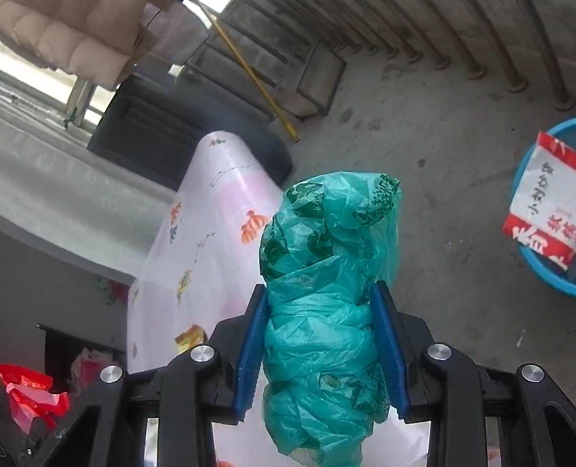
How far away from the viewer does the pink balloon-print table located at 207,238 sit? -> 452mm.
What's the range from the camera to the red-and-white packet located at 549,207? -> 309mm.
Which of the spot at 88,340 or the spot at 287,2 is the shorter distance from the camera? -> The spot at 287,2.
Give me the depth of the spot at 312,398. -> 93mm.
how far away is the wadded teal plastic bag located at 326,305 from the camera in this shot -> 107mm.
Please report the distance between the lens and the spot at 554,212. -> 303mm.
hey which is further back, the spot at 218,292 or the spot at 370,53 -> The spot at 370,53.
